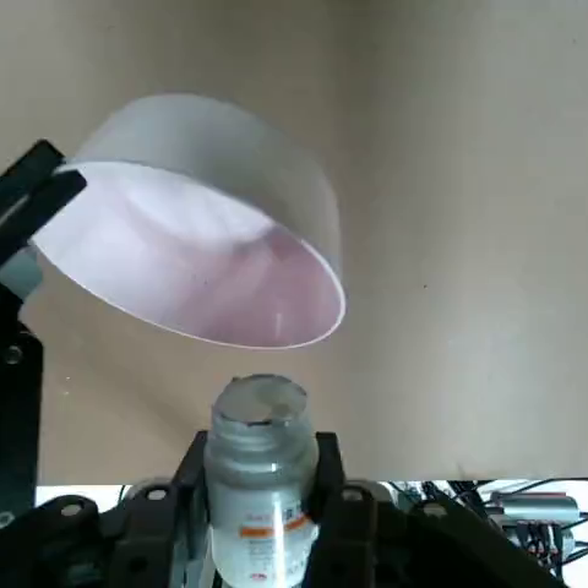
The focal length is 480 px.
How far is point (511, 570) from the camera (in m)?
0.08
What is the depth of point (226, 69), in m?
0.38
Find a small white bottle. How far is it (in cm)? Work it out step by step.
Position in the image: (262, 450)
Edge pixels: (207, 481), (312, 481)
Apparent span = 312 − 207 = 105 px
Actual span ≈ 2.8 cm
Distance from the camera = focal length × actual span ÷ apparent span = 480 × 2.8 ÷ 105 = 12.8 cm
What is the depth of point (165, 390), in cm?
56.3
